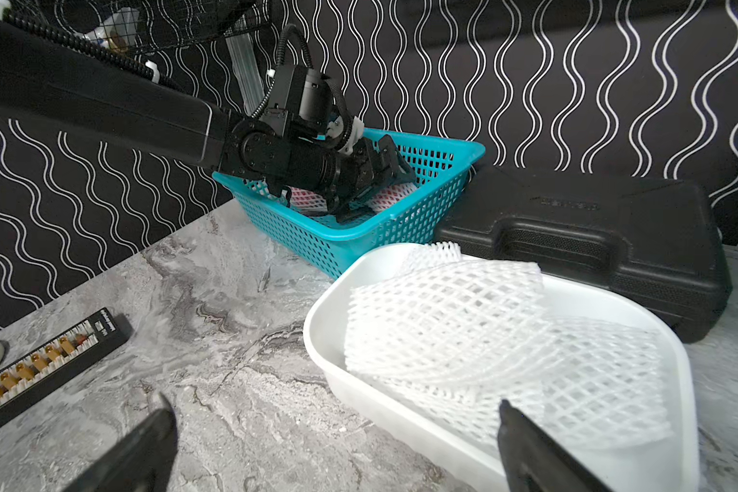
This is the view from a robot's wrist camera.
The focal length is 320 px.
Prompt: From the tips of the fingers, how far is it to the white tub located at <418, 427>? No need to be exact.
Response: 12 cm.

Prompt: How far left or right should I steer the arm to line up with the black terminal strip located at <48, 367>? No need to be exact.
Response: Left by 32 cm.

Prompt: How far away along the pointing direction is the black terminal strip located at <48, 367> from the gripper fingertips? No need to be exact.
Response: 19 cm.

